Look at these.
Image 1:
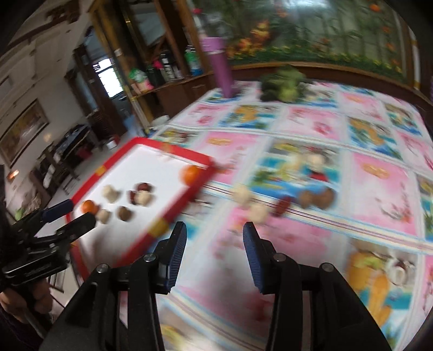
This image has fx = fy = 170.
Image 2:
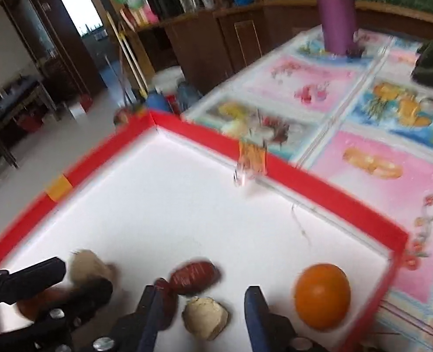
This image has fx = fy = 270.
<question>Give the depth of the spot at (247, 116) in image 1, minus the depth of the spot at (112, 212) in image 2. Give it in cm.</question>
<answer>15cm</answer>
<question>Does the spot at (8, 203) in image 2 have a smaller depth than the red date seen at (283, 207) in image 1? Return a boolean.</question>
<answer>False</answer>
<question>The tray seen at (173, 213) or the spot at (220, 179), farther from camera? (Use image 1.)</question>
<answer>The spot at (220, 179)</answer>
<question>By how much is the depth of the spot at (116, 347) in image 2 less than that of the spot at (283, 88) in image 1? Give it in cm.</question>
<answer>26cm</answer>
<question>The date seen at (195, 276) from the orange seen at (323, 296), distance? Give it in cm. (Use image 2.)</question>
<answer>7cm</answer>
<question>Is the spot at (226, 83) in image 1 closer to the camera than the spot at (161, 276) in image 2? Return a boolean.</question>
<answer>False</answer>
